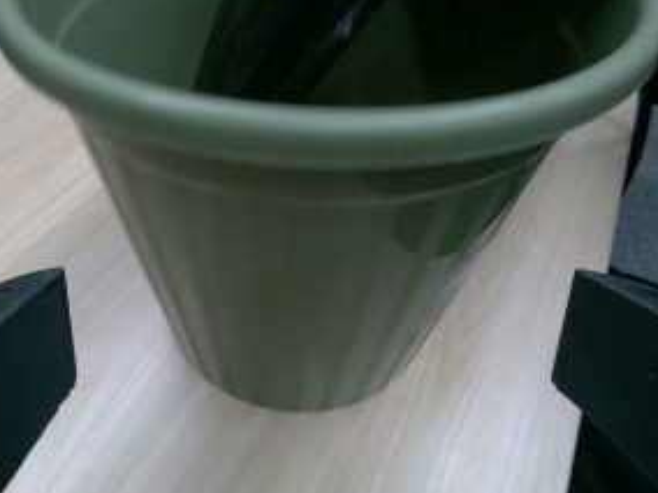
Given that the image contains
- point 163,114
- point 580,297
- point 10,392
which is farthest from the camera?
point 163,114

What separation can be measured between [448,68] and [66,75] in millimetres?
191

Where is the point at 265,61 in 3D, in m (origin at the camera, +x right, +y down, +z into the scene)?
(-0.022, -0.062, 0.167)

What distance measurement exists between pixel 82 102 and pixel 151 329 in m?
0.20

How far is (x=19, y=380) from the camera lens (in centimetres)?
6.4

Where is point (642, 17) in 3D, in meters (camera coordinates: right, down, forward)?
(0.088, -0.065, 0.153)

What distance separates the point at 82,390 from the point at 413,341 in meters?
0.18

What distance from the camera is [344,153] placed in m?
0.11

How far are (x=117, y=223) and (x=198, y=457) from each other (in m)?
0.18

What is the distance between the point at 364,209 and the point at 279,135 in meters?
0.04

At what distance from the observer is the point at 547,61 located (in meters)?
0.21

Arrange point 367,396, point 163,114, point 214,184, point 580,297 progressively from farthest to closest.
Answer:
point 367,396, point 214,184, point 163,114, point 580,297

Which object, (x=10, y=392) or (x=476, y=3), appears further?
(x=476, y=3)

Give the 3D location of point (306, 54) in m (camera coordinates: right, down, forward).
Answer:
(-0.008, -0.063, 0.166)

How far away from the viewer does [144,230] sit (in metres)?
0.17

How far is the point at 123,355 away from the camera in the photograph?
0.912ft

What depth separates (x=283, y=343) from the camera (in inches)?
7.88

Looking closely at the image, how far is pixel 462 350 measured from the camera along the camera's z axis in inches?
11.88

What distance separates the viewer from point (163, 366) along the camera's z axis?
0.905 feet

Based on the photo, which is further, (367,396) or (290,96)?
(367,396)

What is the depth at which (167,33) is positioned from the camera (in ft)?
0.83

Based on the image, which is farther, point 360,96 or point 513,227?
point 513,227

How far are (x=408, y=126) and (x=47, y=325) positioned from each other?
7.9cm
